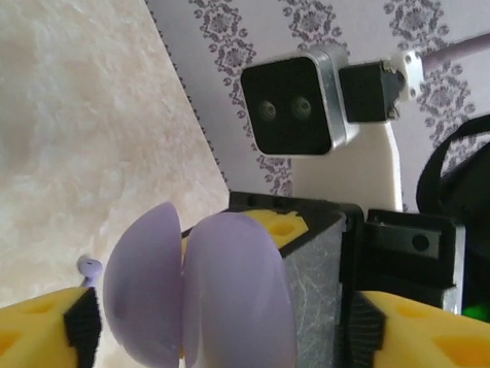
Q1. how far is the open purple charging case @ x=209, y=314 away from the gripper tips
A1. ~15 millimeters

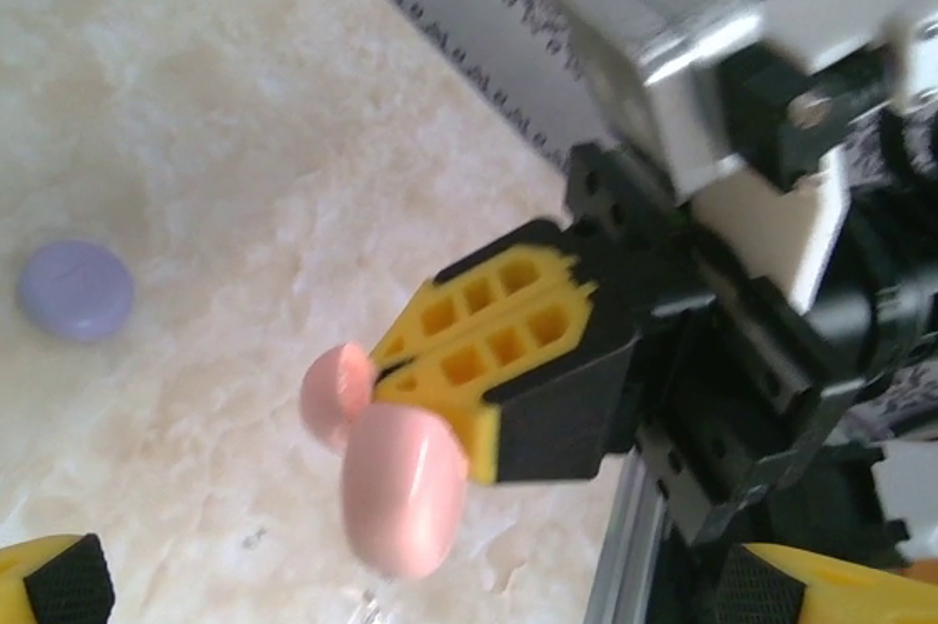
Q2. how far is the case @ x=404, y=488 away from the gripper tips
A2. ~42 millimeters

